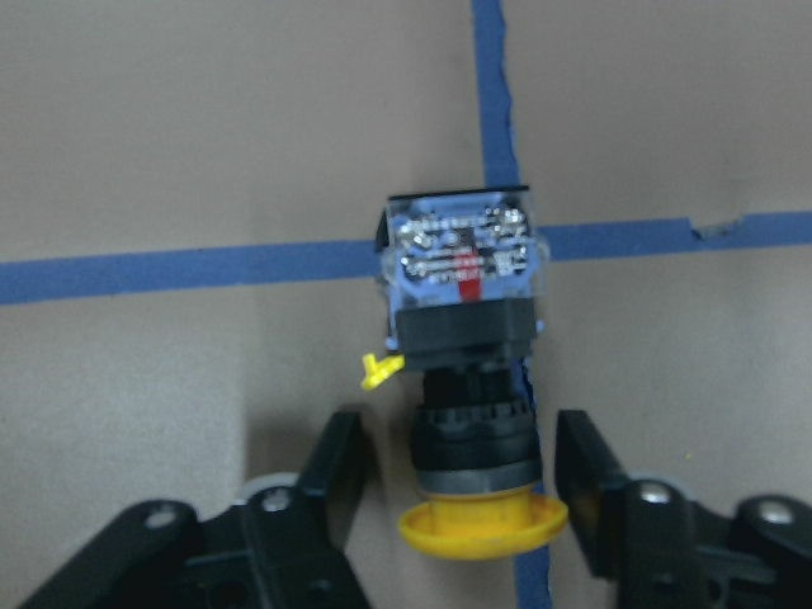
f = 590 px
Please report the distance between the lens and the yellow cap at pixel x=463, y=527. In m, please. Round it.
Around 0.13 m.
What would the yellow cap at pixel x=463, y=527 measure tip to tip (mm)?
Around 35 mm.
